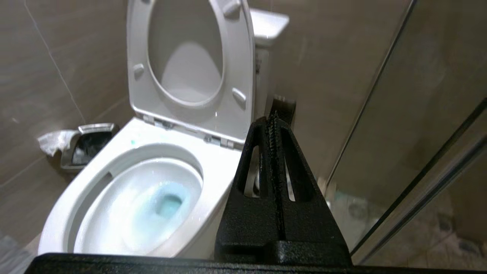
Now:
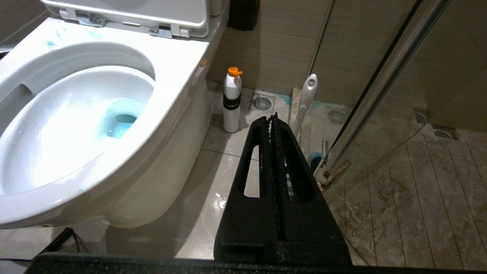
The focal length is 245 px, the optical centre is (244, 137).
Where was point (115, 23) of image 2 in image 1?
[180, 127]
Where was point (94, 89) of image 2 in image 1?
[153, 173]
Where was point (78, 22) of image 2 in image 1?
[154, 124]
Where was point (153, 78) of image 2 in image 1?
[200, 174]
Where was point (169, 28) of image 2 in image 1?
[219, 139]
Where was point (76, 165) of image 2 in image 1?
[130, 238]
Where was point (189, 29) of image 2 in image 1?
[234, 143]
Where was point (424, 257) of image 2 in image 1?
out of view
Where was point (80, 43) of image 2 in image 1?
[153, 142]
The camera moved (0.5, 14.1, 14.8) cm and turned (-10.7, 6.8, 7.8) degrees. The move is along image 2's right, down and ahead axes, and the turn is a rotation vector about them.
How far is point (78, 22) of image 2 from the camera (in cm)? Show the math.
In image 1: (154, 124)
Lens distortion: small
Corrected for the turn = (154, 124) rotated by (10.7, -6.8, -7.8) degrees = (112, 91)
Disparity in y = 91 - 22 = 69 px
Pixels from centre = 91 - 137 = -46 px
Depth = (focal length * move down - pixels from centre * move ahead) / disparity = (245 * 14.1 - (-46) * 14.8) / 69 = (3454.5 - (-680.8)) / 69 = 4135.3 / 69 = 59.9 cm
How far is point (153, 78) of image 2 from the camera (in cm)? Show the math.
In image 1: (200, 174)
Lens distortion: small
Corrected for the turn = (200, 174) rotated by (10.7, -6.8, -7.8) degrees = (172, 136)
Disparity in y = 136 - 78 = 58 px
Pixels from centre = 136 - 137 = -1 px
Depth = (focal length * move down - pixels from centre * move ahead) / disparity = (245 * 14.1 - (-1) * 14.8) / 58 = (3454.5 - (-14.8)) / 58 = 3469.3 / 58 = 59.8 cm
